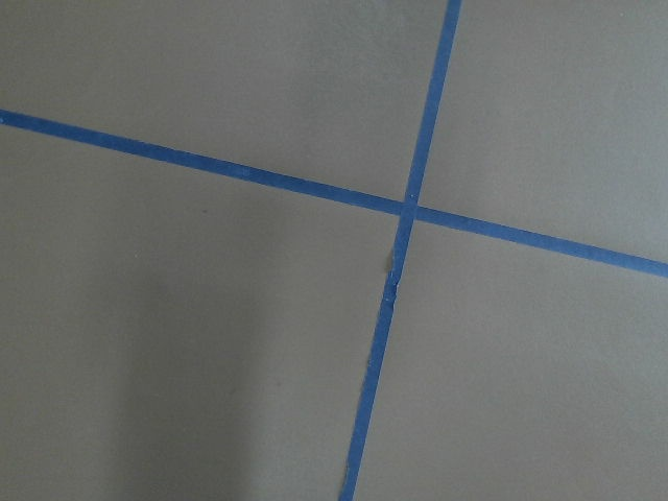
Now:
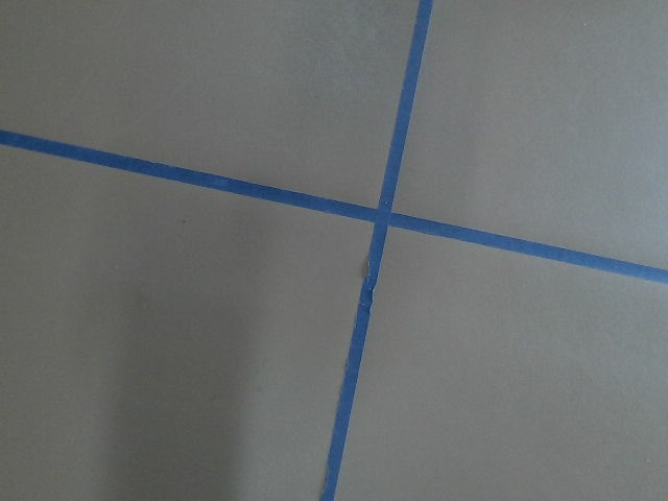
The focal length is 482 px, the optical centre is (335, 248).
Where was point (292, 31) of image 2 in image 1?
[319, 17]
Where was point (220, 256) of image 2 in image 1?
[241, 247]
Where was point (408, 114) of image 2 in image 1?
[437, 104]
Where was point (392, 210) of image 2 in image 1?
[419, 203]
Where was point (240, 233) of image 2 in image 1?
[262, 224]
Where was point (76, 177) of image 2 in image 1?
[96, 164]
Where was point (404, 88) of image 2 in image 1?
[433, 77]
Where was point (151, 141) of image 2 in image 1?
[173, 128]
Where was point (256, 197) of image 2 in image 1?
[279, 188]
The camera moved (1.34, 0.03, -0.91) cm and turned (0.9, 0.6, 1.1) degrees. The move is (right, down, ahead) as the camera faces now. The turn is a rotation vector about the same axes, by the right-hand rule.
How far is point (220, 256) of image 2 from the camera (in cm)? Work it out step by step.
Match in image 1: (241, 247)
Lens distortion: small
Without the rotation = (241, 247) rotated by (-0.9, -0.6, -1.1) degrees = (236, 256)
Parallax in x = 236 − 220 = 16 px
Pixels from centre = 236 − 335 = -99 px
Depth = (focal length × move right − pixels from centre × move ahead) / parallax = (482 × 1.34 − (-99) × (-0.91)) / 16 = (645.88 − 90.09) / 16 = 555.79 / 16 = 34.7 cm
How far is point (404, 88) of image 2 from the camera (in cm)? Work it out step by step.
Match in image 1: (433, 77)
Lens distortion: small
Without the rotation = (433, 77) rotated by (-0.9, -0.6, -1.1) degrees = (424, 84)
Parallax in x = 424 − 404 = 20 px
Pixels from centre = 424 − 335 = 89 px
Depth = (focal length × move right − pixels from centre × move ahead) / parallax = (482 × 1.34 − 89 × (-0.91)) / 20 = (645.88 − (-80.99)) / 20 = 726.87 / 20 = 36.3 cm
